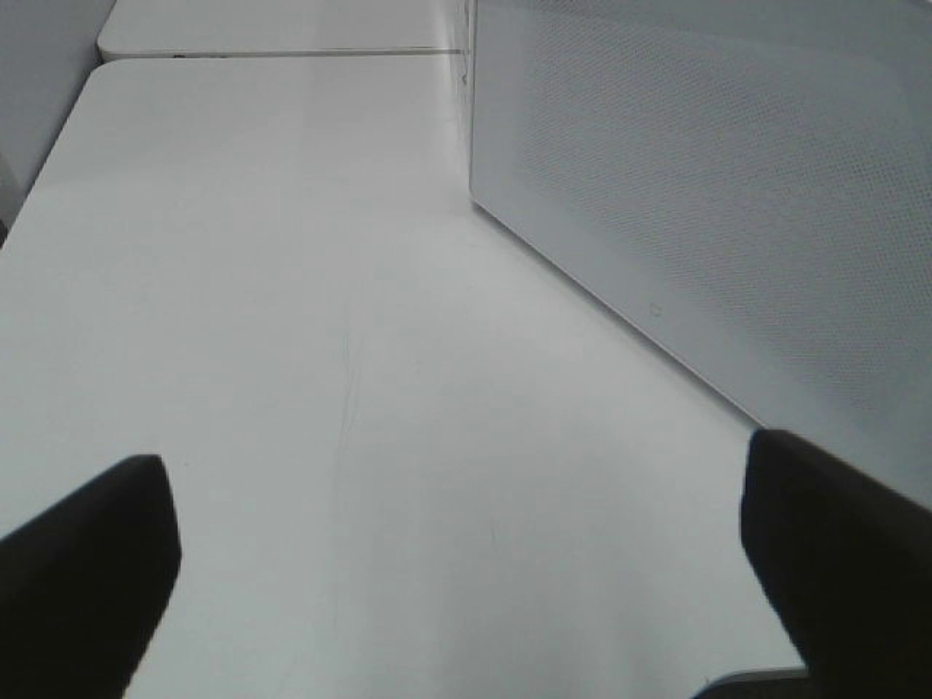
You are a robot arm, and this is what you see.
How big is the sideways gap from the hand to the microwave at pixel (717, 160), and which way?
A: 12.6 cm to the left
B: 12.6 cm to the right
B
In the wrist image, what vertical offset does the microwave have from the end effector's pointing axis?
2.0 cm up
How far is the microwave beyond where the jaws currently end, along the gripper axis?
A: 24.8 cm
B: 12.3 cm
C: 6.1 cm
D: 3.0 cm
A
